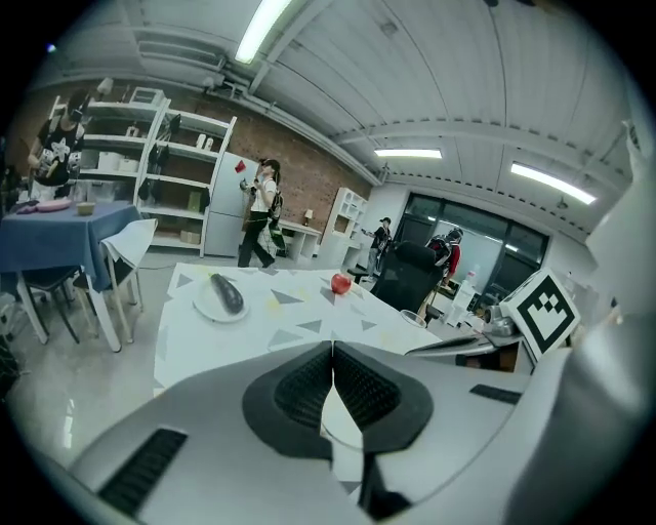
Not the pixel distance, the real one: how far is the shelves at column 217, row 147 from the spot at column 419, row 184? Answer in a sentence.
The distance is about 4.24m.

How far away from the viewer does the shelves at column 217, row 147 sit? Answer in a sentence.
That's 1.79m.

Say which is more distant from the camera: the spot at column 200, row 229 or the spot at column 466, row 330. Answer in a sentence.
It's the spot at column 466, row 330.

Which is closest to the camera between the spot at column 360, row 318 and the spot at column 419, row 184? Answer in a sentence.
The spot at column 360, row 318 is nearer the lens.

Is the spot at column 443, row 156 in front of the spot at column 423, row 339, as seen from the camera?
No.

